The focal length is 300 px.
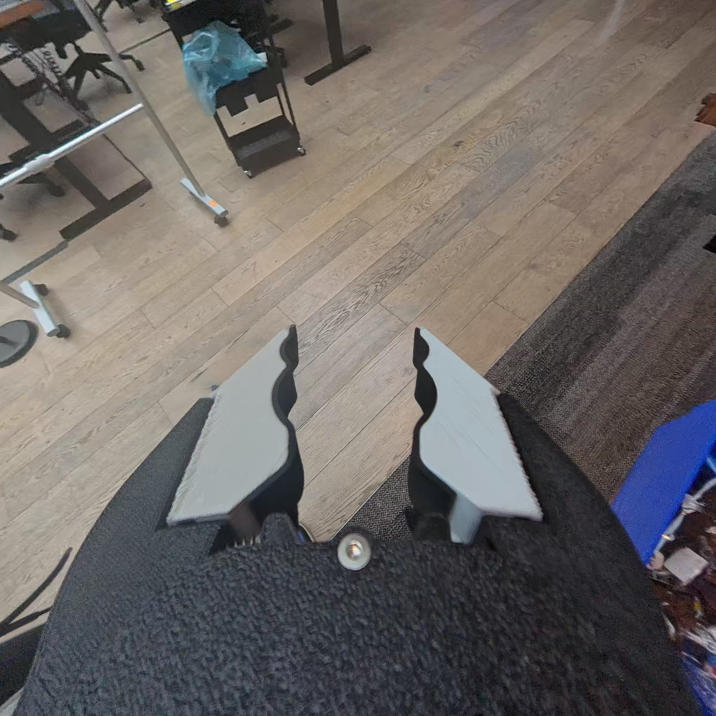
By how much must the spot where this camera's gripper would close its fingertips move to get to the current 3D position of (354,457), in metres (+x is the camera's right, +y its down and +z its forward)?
(-0.011, 0.345, 0.844)

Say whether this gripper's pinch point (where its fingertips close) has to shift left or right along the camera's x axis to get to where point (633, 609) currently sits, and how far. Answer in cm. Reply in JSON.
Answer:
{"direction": "right", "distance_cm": 4.5}

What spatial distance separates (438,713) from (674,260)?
5.631 feet

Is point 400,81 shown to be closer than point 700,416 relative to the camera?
No

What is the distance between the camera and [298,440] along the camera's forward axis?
1.046 meters

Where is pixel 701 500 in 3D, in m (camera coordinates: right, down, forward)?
(0.290, 0.120, 0.254)

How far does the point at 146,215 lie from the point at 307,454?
66.64 inches

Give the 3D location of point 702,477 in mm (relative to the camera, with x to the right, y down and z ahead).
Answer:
(298, 103, 260)

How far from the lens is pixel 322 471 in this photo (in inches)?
38.99

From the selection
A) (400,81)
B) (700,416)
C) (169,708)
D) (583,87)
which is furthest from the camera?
(400,81)

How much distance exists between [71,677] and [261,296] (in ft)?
4.601

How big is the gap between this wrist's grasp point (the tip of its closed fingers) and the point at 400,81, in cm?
260.9

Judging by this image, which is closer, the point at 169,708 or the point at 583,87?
the point at 169,708

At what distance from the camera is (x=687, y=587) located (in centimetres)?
23.7

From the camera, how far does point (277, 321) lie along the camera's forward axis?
4.191 ft

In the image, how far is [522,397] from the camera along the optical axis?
39.93 inches

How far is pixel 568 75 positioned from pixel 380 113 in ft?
3.675

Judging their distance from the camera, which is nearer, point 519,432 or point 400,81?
point 519,432

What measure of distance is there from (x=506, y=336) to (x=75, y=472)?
1.668 m

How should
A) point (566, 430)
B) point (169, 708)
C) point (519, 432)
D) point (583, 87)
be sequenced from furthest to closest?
1. point (583, 87)
2. point (566, 430)
3. point (519, 432)
4. point (169, 708)

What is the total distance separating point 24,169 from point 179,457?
5.731ft

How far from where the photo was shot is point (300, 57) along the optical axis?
7.691ft

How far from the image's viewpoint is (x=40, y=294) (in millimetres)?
1506

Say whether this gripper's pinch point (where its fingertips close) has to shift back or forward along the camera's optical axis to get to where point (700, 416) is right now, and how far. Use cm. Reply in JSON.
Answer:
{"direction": "forward", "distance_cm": 10.6}

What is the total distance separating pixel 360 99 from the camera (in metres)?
1.963

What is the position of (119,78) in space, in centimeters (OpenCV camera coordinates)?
(-187.1, -219.0, 235.7)

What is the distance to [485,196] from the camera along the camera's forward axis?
1.437 meters
